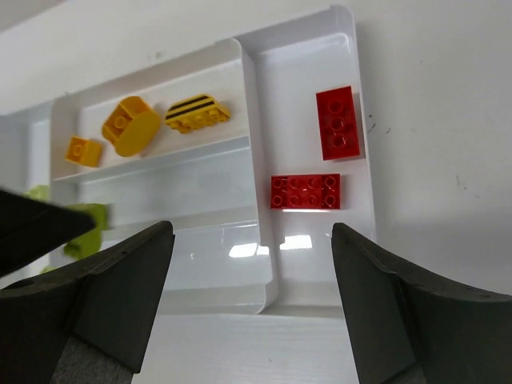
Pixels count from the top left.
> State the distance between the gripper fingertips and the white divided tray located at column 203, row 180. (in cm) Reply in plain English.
Straight-line range from the fingertips to the white divided tray located at column 203, row 180: 20.0cm.
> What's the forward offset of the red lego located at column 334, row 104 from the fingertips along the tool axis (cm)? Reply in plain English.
The gripper's remaining advance to be level with the red lego located at column 334, row 104 is 15.8cm.
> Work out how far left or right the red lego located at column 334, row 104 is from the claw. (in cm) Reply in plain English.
The side-to-side move that centers the gripper on the red lego located at column 334, row 104 is 6.9cm to the right.
